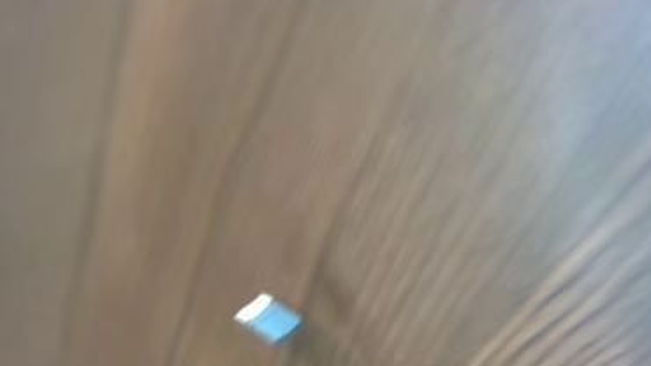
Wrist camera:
[request] Camera-to-point at (630, 213) range, in m?
[reply] 0.245 m.
[request] How far is the point at (203, 148) beyond the point at (365, 23) as seen from the camera, in m?
[reply] 0.112 m.
[request] Kindly provide the distance between the point at (273, 88) and the point at (365, 23). Report lengths in m.
[reply] 0.081 m.
[request] What's the camera's distance to the point at (497, 224), in m?
[reply] 0.286 m.
[request] In terms of depth, which comes first from the camera: the point at (58, 287) or the point at (273, 88)?
[reply] The point at (273, 88).
[request] What is the true 3D distance from the point at (58, 287) to the point at (497, 224), in m?
[reply] 0.513 m.
[request] the depth at the point at (296, 280), in m?
[reply] 0.388 m.
